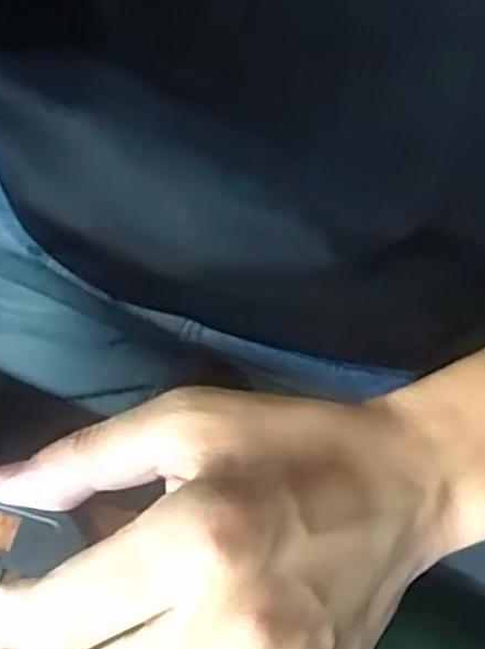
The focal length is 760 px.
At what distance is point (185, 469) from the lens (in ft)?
0.688

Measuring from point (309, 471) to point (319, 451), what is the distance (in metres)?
0.010

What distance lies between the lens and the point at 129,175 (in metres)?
0.390

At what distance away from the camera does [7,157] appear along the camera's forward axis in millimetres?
419

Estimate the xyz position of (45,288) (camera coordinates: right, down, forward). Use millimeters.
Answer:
(-119, -19, 493)

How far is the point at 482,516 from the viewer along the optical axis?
21.6 cm

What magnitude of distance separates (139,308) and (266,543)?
0.878ft

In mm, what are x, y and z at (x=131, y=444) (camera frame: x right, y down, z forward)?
(-30, 34, 214)

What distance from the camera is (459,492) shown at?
0.213m

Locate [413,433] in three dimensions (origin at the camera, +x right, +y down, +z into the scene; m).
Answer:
(0.050, 0.032, 0.215)

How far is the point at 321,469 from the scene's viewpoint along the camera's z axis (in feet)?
0.655

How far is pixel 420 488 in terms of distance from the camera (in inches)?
8.18

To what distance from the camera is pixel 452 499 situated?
0.213 metres

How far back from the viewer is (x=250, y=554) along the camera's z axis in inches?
6.83
